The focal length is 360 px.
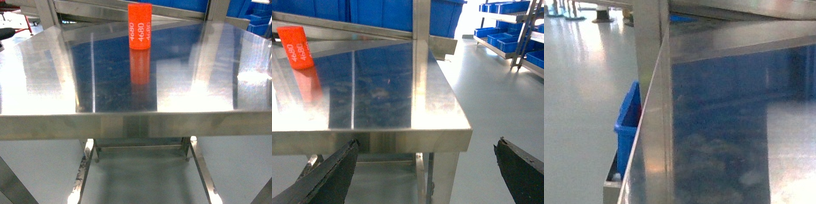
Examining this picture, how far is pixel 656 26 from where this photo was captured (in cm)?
68.5

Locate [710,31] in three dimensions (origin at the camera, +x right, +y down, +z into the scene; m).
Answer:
(0.050, -0.117, 0.610)

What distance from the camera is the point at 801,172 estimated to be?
0.223 meters

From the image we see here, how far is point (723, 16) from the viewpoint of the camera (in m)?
0.711

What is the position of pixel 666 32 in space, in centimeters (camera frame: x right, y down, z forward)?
(-2.1, -11.2, 59.7)

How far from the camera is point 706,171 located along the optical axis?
0.228 m

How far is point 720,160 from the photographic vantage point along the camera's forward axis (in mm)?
240

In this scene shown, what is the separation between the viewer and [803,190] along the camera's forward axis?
0.206 m

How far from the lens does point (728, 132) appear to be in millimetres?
277

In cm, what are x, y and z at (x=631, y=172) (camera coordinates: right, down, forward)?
(-3.1, 4.6, 22.6)

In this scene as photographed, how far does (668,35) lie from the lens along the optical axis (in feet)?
1.867

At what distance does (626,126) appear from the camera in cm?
92.3
